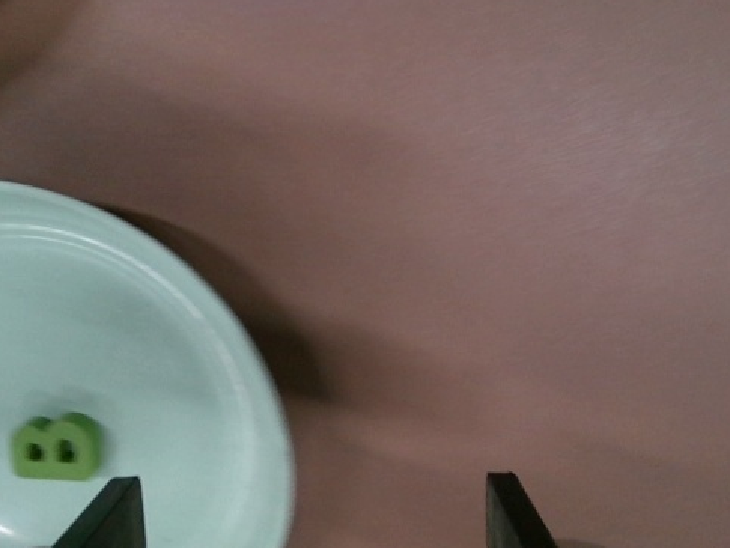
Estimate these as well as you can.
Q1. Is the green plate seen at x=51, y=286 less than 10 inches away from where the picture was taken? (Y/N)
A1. Y

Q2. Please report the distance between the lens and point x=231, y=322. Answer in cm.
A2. 18.8 centimeters

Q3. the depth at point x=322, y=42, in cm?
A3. 19.2 centimeters

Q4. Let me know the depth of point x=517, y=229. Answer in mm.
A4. 205 millimeters

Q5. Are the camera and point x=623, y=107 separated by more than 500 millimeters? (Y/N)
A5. N

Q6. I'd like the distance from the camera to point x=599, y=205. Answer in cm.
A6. 20.3 centimeters

